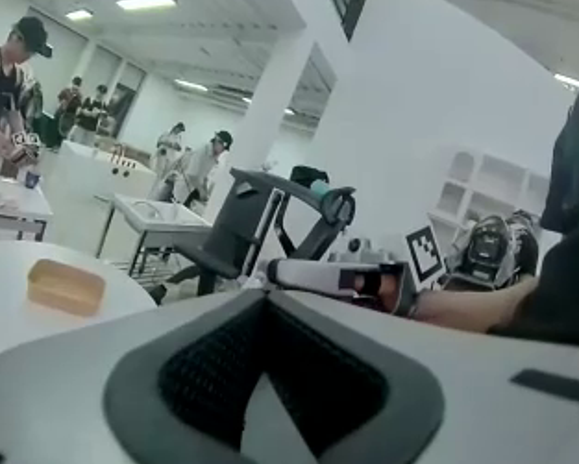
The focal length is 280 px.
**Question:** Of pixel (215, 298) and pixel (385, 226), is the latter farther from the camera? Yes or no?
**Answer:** yes

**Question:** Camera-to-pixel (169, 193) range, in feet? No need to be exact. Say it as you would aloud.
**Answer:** nine feet

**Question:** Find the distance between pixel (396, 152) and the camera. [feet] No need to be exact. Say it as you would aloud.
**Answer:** eight feet

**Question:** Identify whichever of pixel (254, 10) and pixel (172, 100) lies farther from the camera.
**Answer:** pixel (172, 100)

